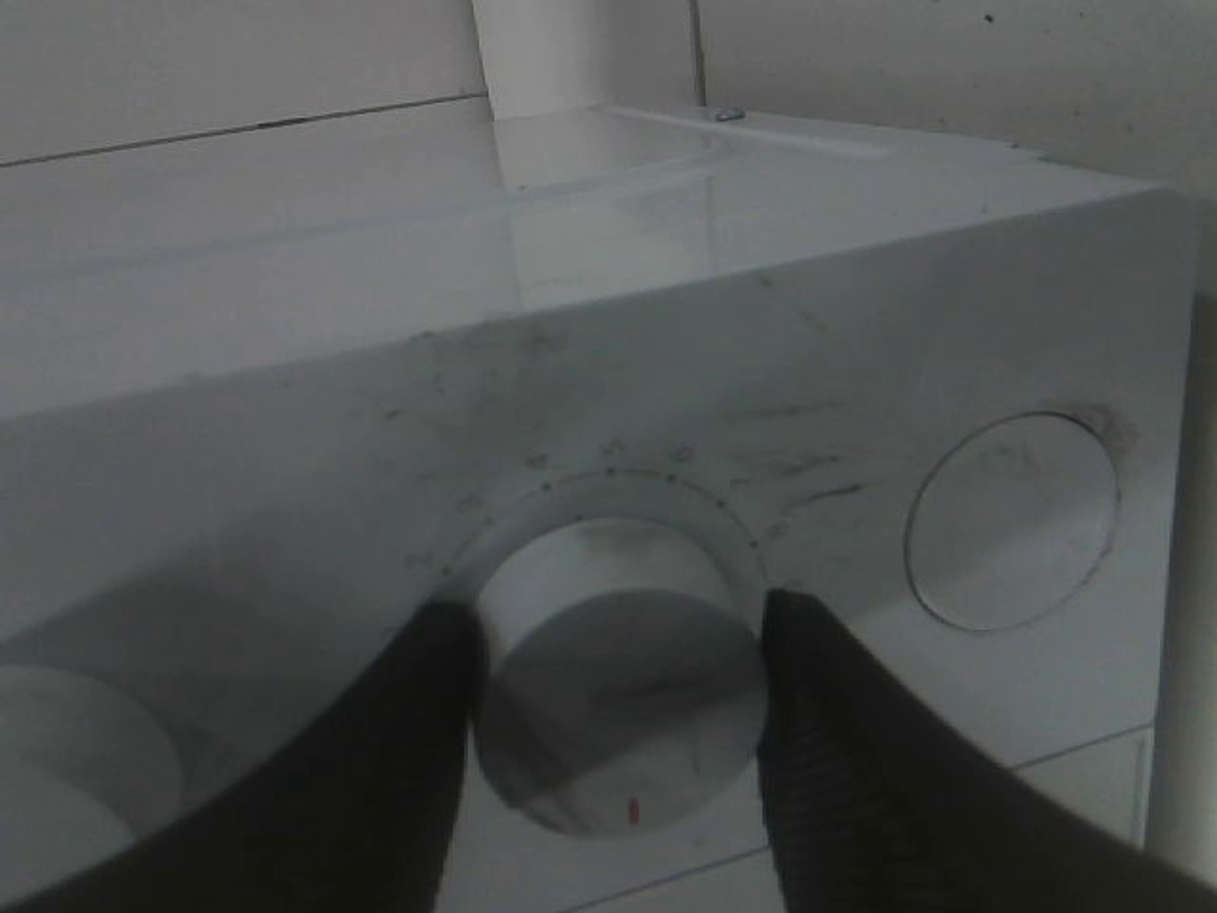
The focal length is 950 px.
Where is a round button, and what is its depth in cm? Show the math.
Position in the image: (1012, 524)
Opposite edges: (909, 574), (1113, 472)
Span in the image = √((1113 - 909)² + (574 - 472)²) = 228 px
Actual span ≈ 3.4 cm
Distance from the camera = focal length · actual span / span in the image = 950 · 3.4 / 228 = 14.2 cm
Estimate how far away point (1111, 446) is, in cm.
14.1
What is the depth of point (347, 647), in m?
0.122
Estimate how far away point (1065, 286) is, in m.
0.131
